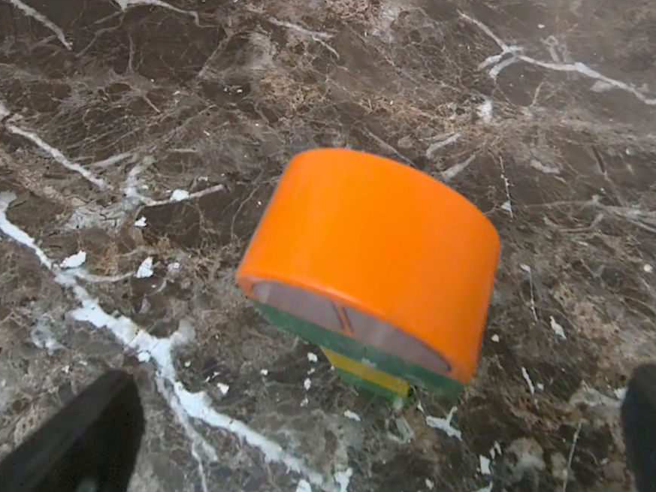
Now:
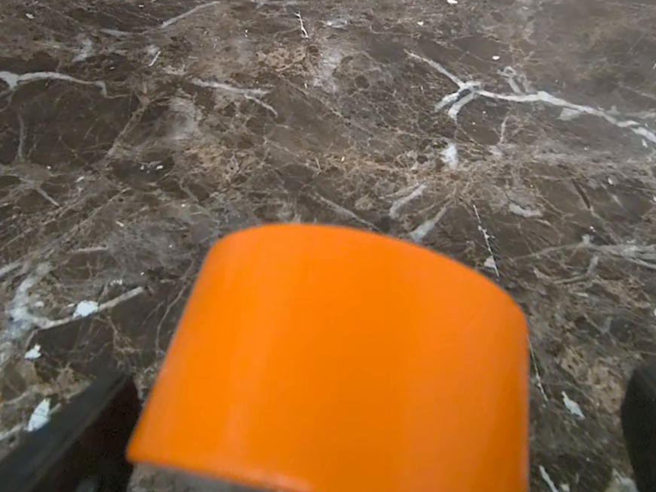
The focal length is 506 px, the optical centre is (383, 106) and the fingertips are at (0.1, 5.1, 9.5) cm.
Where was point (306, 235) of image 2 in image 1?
[357, 160]
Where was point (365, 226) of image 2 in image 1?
[404, 161]
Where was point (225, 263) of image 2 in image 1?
[297, 171]
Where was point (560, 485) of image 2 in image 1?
[536, 384]
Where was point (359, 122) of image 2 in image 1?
[409, 72]
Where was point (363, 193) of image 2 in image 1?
[405, 134]
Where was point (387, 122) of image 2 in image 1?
[433, 74]
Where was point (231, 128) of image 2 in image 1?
[299, 64]
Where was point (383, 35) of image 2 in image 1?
out of view
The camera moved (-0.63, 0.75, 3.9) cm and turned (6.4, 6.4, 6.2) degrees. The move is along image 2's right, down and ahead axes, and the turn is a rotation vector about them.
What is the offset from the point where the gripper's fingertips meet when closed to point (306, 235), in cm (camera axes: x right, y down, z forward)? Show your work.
In image 1: (357, 160)
Lens distortion: small, but non-square pixels can throw off triangulation
Depth by eye ~ 8.0 cm
Right of the camera = (x - centre x) * depth / focal length = (306 - 383) * 8.0 / 506 = -1.2 cm
Down from the camera = (y - centre y) * depth / focal length = (235 - 106) * 8.0 / 506 = 2.0 cm
From the fingertips = (right, down, depth) - fingertips = (-1.2, 2.0, 8.0) - (0.1, 5.1, 9.5) = (-1.3, -3.1, -1.5) cm
If I closed now, would that point be between the fingertips? no
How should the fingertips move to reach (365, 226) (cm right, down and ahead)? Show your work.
In image 1: (404, 161)
Lens distortion: small
With the camera's turn undone = (404, 161) rotated by (-6.4, -6.4, -6.2) degrees = (356, 220)
Shift in x = 356 - 365 = -9 px, too small to triangulate
Depth by eye ~ 24.6 cm
Right of the camera ~ -0.9 cm
Down from the camera ~ 5.4 cm
From the fingertips = (right, down, depth) - fingertips = (-0.9, 5.4, 24.6) - (0.1, 5.1, 9.5) = (-1.0, 0.3, 15.1) cm
If I closed now, would that point be between the fingertips? no
